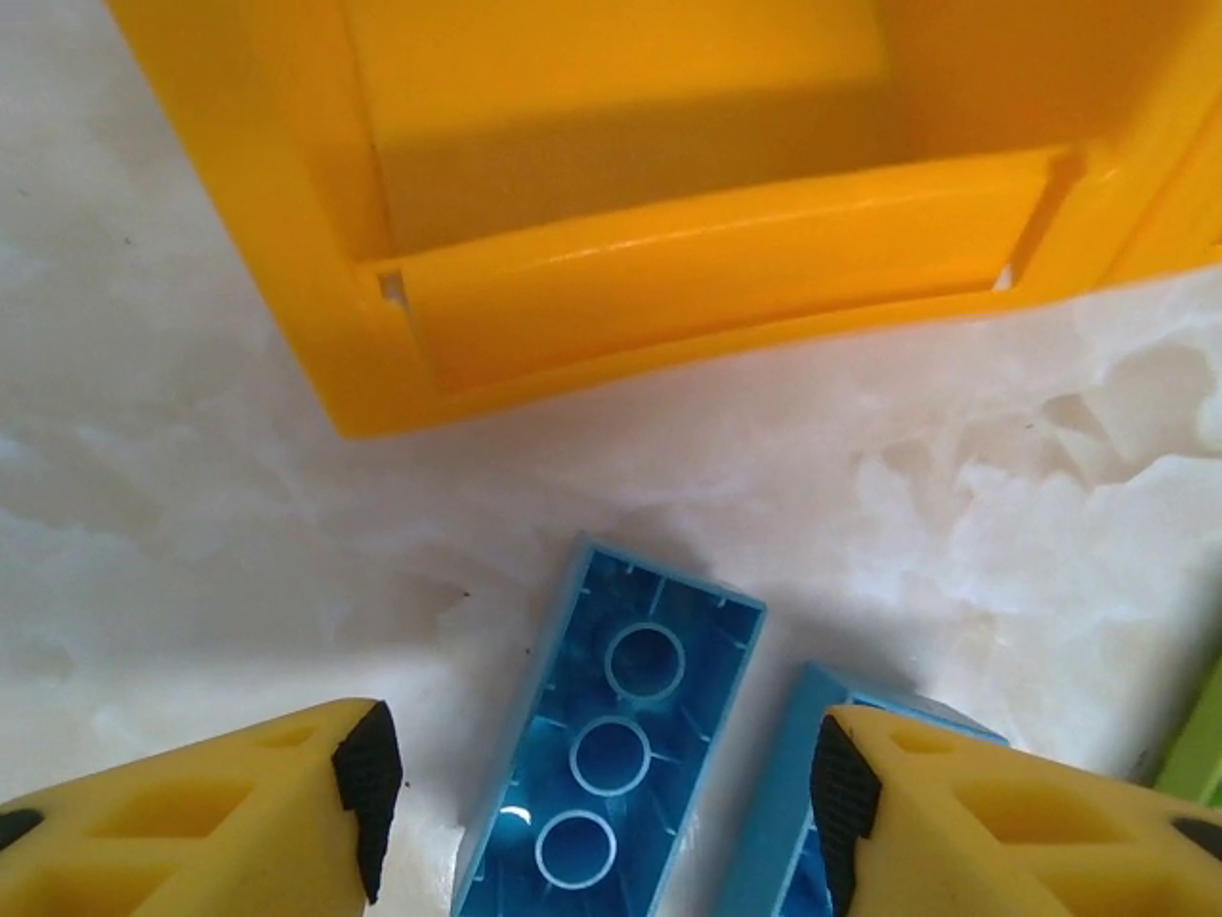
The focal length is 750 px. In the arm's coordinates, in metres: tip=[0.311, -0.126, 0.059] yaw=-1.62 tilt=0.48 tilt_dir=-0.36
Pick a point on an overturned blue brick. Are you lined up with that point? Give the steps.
Overturned blue brick: pixel (611, 746)
Spot straight below the gripper: (567, 657)
Gap right in the picture: about 0.008 m
Gap up in the picture: about -0.014 m
Picture right, in the arm's axes = (cos(yaw), sin(yaw)) = (cos(-1.62), sin(-1.62)) = (-0.049, -0.999)
Picture up, in the arm's axes = (-sin(yaw), cos(yaw)) = (0.999, -0.049)
Move = gap right * picture right + gap up * picture up = 0.008 * (-0.049, -0.999) + (-0.014) * (0.999, -0.049) = (-0.014, -0.007) m
Goal = tip + move = (0.311, -0.126) + (-0.014, -0.007) = (0.297, -0.133) m
Distance to move = sqrt((-0.014)^2 + (-0.007)^2) = 0.016 m
Lined up (within 0.02 m)? 0.016 < 0.02, so yes
